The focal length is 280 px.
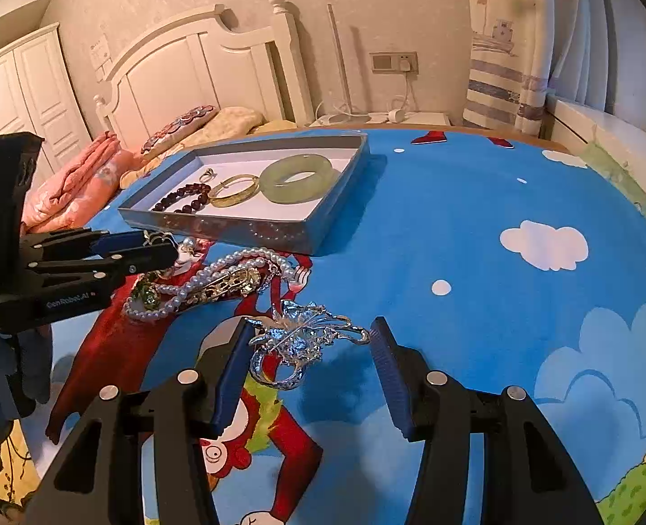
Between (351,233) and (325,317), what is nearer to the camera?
(325,317)

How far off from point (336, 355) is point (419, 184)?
0.610ft

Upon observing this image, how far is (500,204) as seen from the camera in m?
0.21

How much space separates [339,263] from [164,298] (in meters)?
0.14

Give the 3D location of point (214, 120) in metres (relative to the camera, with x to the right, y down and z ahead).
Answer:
(-0.434, -0.570, 0.952)

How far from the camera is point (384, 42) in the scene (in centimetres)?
75.1

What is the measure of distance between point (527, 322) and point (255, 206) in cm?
25.5

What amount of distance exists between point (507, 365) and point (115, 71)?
2.00 metres

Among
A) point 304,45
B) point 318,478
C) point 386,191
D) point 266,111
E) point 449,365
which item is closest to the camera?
point 318,478

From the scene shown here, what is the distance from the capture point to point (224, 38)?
82.3 cm

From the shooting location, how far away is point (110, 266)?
5.11 inches

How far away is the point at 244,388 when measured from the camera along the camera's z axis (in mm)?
138

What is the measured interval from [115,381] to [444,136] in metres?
0.45

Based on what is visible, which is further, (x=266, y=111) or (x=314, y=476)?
(x=266, y=111)

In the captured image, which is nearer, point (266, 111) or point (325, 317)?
point (325, 317)

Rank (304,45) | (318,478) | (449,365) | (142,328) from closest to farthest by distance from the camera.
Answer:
(318,478)
(449,365)
(142,328)
(304,45)

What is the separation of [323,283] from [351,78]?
3.339 ft

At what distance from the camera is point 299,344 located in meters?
0.12

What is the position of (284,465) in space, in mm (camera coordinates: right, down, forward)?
(-17, 97, 106)

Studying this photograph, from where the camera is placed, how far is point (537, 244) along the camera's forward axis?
169 mm

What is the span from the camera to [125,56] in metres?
0.91

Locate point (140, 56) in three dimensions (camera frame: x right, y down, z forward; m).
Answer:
(-0.965, -1.101, 0.927)

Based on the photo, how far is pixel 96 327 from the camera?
188mm
